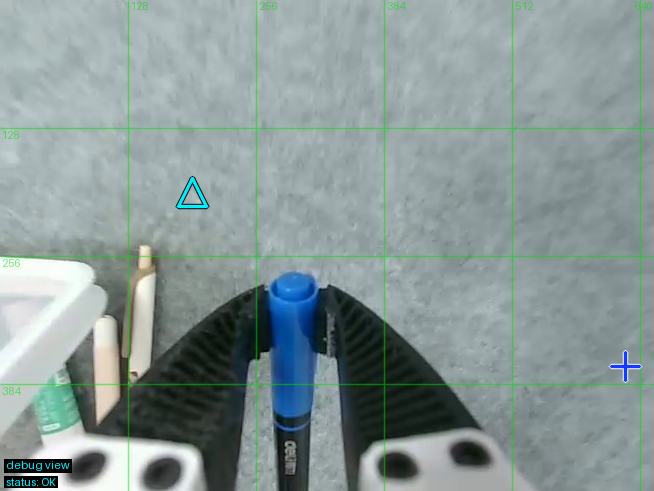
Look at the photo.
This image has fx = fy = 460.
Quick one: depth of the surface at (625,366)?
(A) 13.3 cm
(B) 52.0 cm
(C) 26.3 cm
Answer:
(C) 26.3 cm
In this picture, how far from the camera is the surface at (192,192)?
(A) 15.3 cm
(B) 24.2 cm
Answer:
(B) 24.2 cm
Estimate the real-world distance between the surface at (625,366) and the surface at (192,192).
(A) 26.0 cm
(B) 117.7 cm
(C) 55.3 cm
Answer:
(A) 26.0 cm
